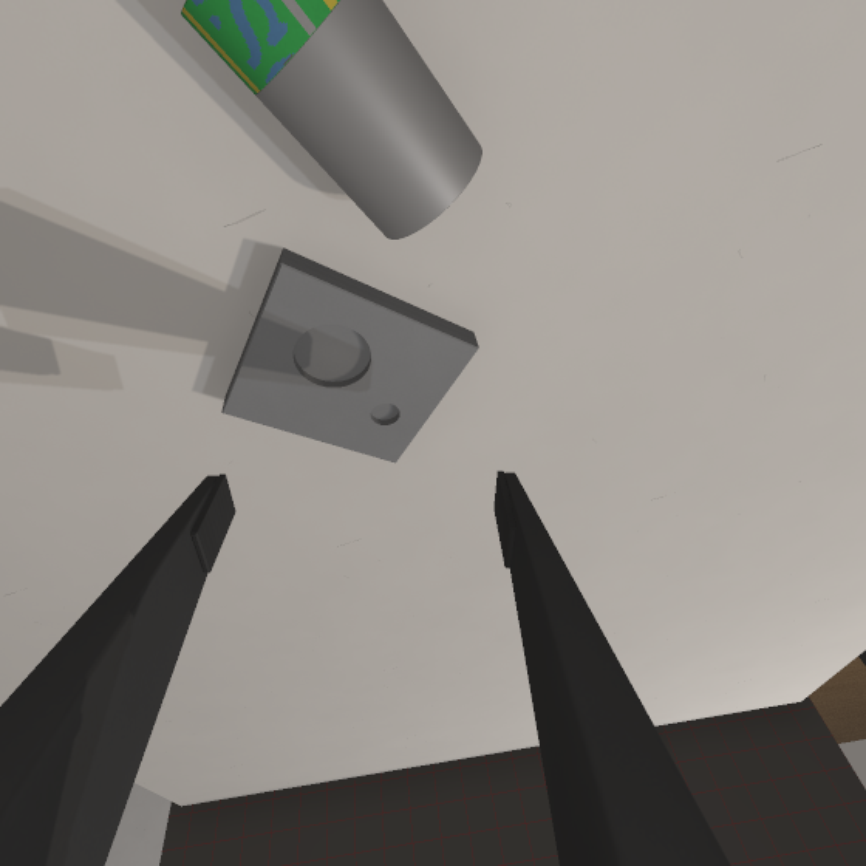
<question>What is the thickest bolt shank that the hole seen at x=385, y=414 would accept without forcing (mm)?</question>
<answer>Around 11 mm</answer>
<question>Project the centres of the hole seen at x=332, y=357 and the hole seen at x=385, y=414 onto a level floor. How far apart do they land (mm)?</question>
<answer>Around 32 mm</answer>
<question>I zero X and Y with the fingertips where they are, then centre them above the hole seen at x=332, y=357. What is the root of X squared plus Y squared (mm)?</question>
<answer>Around 18 mm</answer>
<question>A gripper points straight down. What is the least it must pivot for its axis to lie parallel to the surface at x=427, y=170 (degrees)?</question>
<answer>Around 75 deg</answer>
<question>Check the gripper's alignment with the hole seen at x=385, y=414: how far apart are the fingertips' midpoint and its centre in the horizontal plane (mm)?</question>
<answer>Around 14 mm</answer>
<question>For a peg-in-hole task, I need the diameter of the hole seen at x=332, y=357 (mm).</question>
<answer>Around 26 mm</answer>
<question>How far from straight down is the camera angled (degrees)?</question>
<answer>Around 45 deg</answer>
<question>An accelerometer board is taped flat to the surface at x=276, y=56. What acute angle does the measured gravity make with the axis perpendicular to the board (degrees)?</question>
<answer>Around 18 deg</answer>
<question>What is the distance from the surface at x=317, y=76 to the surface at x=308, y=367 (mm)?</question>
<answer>Around 94 mm</answer>
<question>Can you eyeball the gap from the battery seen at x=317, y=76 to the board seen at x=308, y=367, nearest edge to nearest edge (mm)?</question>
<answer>Around 24 mm</answer>
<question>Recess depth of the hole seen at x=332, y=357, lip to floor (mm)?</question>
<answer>Around 3 mm</answer>
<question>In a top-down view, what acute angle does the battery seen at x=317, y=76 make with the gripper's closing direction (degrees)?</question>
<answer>Around 50 deg</answer>
